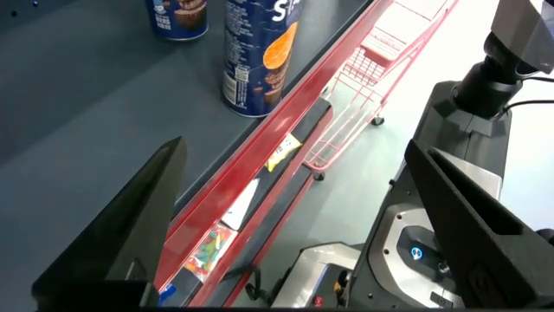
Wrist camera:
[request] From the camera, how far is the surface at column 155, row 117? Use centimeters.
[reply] 28.8 cm
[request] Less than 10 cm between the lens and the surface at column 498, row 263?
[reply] Yes
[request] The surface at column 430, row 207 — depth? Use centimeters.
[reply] 10.8 cm
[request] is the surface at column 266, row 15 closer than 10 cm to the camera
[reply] No
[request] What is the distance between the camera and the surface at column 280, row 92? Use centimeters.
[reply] 30.1 cm
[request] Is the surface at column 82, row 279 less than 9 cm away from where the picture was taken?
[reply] Yes
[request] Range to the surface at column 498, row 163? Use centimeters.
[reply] 47.6 cm
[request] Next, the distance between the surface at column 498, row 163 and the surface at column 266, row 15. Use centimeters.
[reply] 47.6 cm
